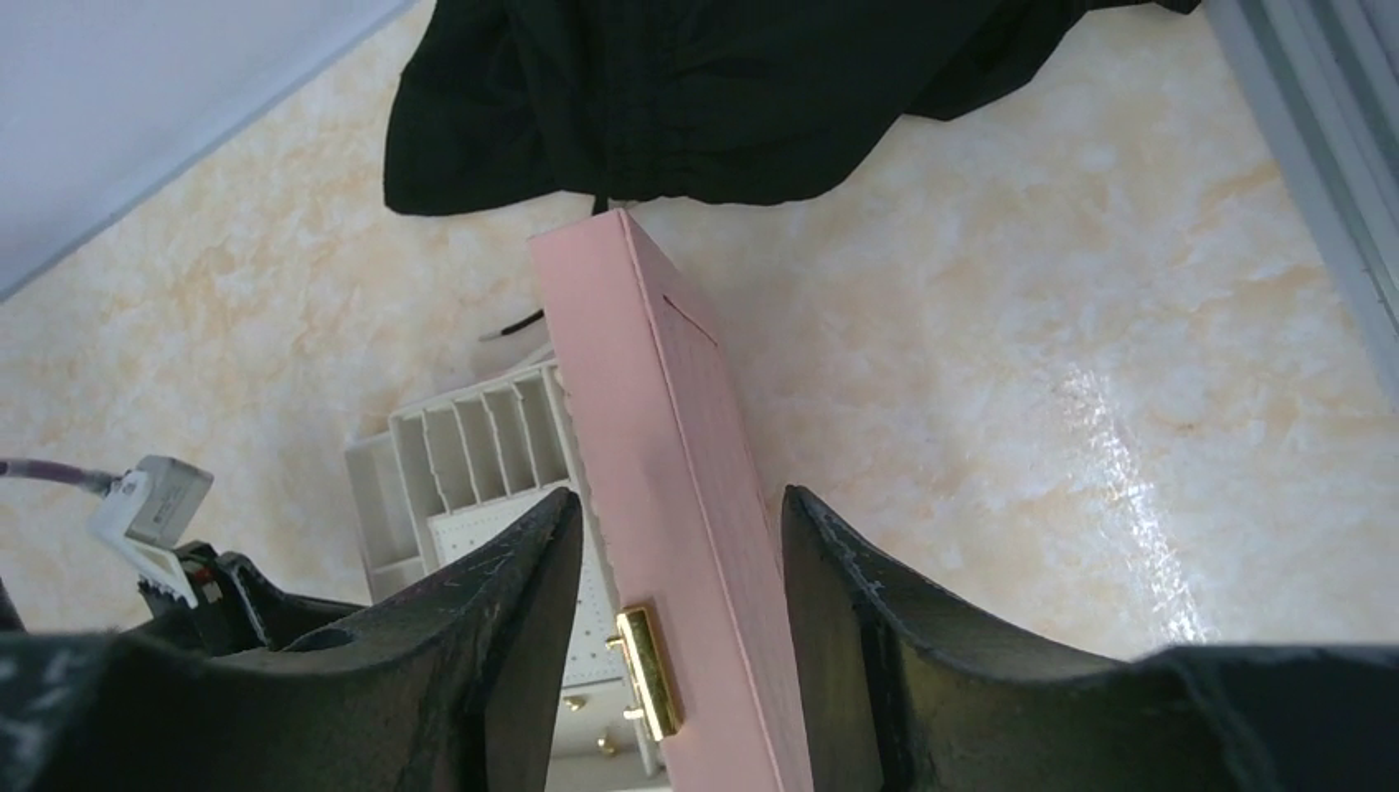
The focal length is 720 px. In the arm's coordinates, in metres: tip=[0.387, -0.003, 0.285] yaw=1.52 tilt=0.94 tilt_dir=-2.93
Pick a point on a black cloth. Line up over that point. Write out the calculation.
Black cloth: at (728, 91)
Going straight down, the gripper lands at: (852, 448)
Error right in the image ≈ -0.048 m
Error up in the image ≈ 0.178 m
Image right, in the arm's axes = (cos(yaw), sin(yaw)) = (cos(1.52), sin(1.52)) = (0.051, 0.999)
Image up, in the arm's axes = (-sin(yaw), cos(yaw)) = (-0.999, 0.051)
Move = error right × image right + error up × image up = -0.048 × (0.051, 0.999) + 0.178 × (-0.999, 0.051) = (-0.180, -0.039) m
Target = tip + move = (0.387, -0.003) + (-0.180, -0.039) = (0.207, -0.042) m
Length of the move = √((-0.180)² + (-0.039)²) = 0.184 m
Lined up already (within 0.02 m)? 0.184 ≥ 0.02, so no
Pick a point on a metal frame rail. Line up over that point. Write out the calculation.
Metal frame rail: at (1322, 99)
Going straight down, the gripper lands at: (852, 448)
Error right in the image ≈ 0.218 m
Error up in the image ≈ 0.164 m
Image right, in the arm's axes = (cos(yaw), sin(yaw)) = (cos(1.52), sin(1.52)) = (0.051, 0.999)
Image up, in the arm's axes = (-sin(yaw), cos(yaw)) = (-0.999, 0.051)
Move = error right × image right + error up × image up = 0.218 × (0.051, 0.999) + 0.164 × (-0.999, 0.051) = (-0.153, 0.226) m
Target = tip + move = (0.387, -0.003) + (-0.153, 0.226) = (0.234, 0.223) m
Length of the move = √((-0.153)² + 0.226²) = 0.273 m
Lined up already (within 0.02 m)? 0.273 ≥ 0.02, so no
